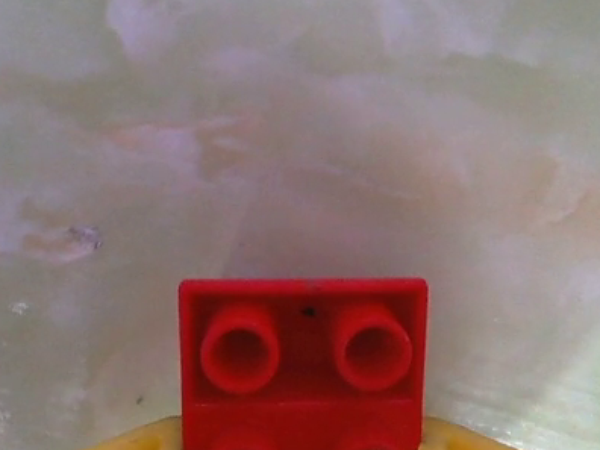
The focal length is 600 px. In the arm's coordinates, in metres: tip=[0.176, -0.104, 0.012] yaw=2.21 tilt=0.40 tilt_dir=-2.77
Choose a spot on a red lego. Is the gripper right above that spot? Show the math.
Red lego: at (303, 397)
Spot straight below the gripper: (299, 415)
Offset right in the picture: about -0.002 m
Offset up in the picture: about 0.010 m
Picture right, in the arm's axes = (cos(yaw), sin(yaw)) = (cos(2.21), sin(2.21)) = (-0.597, 0.803)
Picture up, in the arm's axes = (-sin(yaw), cos(yaw)) = (-0.803, -0.597)
Move = offset right * picture right + offset up * picture up = -0.002 * (-0.597, 0.803) + 0.010 * (-0.803, -0.597) = (-0.007, -0.008) m
Target = tip + move = (0.176, -0.104) + (-0.007, -0.008) = (0.169, -0.112) m
Distance to move = sqrt((-0.007)^2 + (-0.008)^2) = 0.011 m
Lined up (within 0.02 m)? 0.011 < 0.02, so yes
